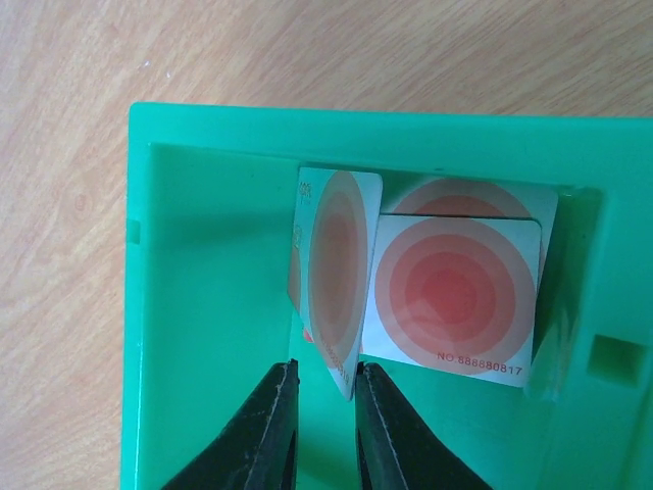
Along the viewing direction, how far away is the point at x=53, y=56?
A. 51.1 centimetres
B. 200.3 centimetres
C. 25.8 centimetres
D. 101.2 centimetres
C
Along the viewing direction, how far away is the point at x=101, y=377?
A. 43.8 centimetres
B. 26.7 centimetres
B
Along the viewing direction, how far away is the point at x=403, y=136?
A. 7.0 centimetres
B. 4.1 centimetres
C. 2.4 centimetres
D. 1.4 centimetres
A
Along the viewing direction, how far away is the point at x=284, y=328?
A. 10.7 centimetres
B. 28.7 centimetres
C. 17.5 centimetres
C
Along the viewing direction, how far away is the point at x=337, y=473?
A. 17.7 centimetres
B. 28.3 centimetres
A
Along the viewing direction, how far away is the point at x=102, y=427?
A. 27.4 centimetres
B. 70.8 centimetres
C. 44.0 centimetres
A
